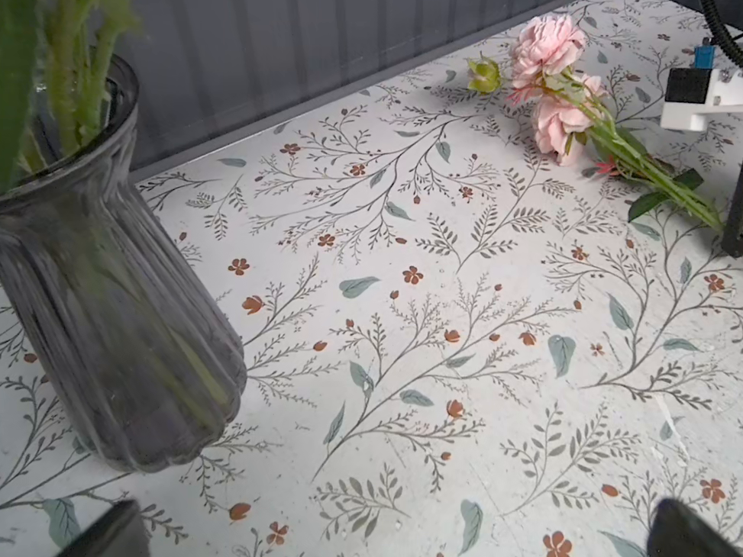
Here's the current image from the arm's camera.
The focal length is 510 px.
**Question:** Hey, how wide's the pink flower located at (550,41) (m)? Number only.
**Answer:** 0.067

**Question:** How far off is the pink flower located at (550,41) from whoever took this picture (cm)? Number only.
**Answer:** 46.5

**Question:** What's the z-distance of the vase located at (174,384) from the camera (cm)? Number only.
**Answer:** 25.8

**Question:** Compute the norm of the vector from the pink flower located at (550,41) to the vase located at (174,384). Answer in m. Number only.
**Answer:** 0.401

